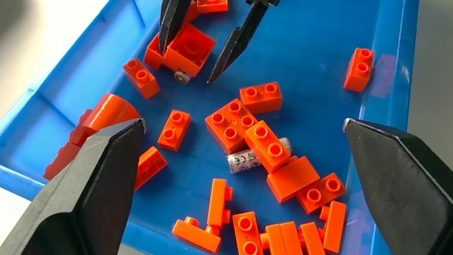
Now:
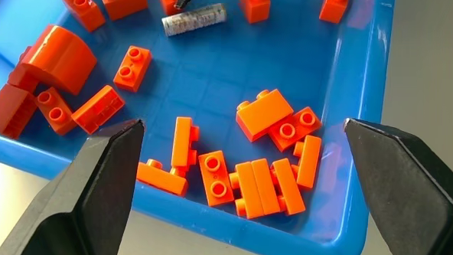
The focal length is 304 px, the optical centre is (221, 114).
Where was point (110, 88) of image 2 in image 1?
[155, 150]
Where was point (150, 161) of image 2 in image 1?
[188, 218]
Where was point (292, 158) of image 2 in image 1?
[319, 222]
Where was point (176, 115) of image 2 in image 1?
[212, 176]
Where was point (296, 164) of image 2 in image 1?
[322, 228]
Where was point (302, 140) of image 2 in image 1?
[328, 205]
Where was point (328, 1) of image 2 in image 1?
[352, 74]
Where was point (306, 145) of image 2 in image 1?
[332, 210]
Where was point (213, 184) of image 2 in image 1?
[245, 243]
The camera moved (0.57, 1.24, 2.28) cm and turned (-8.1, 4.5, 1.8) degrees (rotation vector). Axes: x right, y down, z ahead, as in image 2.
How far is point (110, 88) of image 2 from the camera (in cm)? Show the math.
In image 1: (155, 150)
Lens distortion: small
Without the rotation = (155, 150) rotated by (8.1, -4.5, -1.8) degrees = (131, 110)
Disparity in y = 110 - 88 = 22 px
Pixels from centre = 110 - 114 = -4 px
Depth = (focal length * move down - pixels from centre * move ahead) / disparity = (304 * 1.24 - (-4) * 2.28) / 22 = (376.96 - (-9.12)) / 22 = 386.08 / 22 = 17.5 cm
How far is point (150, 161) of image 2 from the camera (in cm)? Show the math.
In image 1: (188, 218)
Lens distortion: small
Without the rotation = (188, 218) rotated by (8.1, -4.5, -1.8) degrees = (168, 174)
Disparity in x = 168 - 150 = 18 px
Pixels from centre = 168 - 221 = -53 px
Depth = (focal length * move right - pixels from centre * move ahead) / disparity = (304 * 0.57 - (-53) * 2.28) / 18 = (173.28 - (-120.84)) / 18 = 294.12 / 18 = 16.3 cm
